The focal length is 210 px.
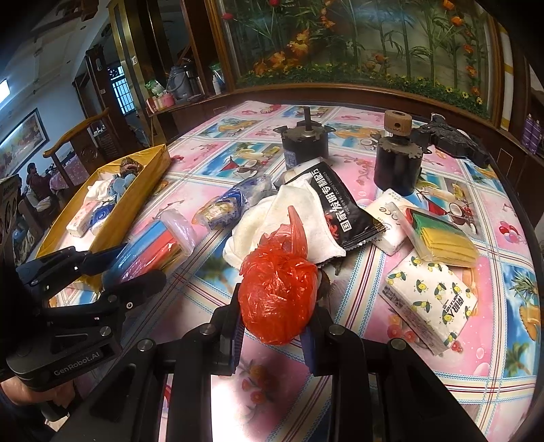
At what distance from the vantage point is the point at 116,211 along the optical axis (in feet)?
0.759

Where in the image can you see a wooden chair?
[82, 136]

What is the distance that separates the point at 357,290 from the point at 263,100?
57.17 inches

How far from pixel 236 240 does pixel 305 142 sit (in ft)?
0.451

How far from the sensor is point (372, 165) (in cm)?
26.3

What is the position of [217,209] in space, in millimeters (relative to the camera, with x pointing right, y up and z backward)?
(-47, 24, -187)

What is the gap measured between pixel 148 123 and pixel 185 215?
237.5 centimetres

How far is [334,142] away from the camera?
32.7 cm

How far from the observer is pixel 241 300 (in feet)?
0.305

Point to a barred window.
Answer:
(121, 92)

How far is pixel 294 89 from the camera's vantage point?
3.521 ft

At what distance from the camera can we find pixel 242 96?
4.140ft

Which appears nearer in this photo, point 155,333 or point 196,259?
point 155,333

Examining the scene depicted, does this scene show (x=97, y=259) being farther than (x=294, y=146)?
No

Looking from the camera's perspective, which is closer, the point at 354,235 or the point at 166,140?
the point at 354,235

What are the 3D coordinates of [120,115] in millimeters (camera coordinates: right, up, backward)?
(-2525, 2034, -2456)

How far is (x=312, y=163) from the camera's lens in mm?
197

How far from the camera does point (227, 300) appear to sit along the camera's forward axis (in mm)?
163
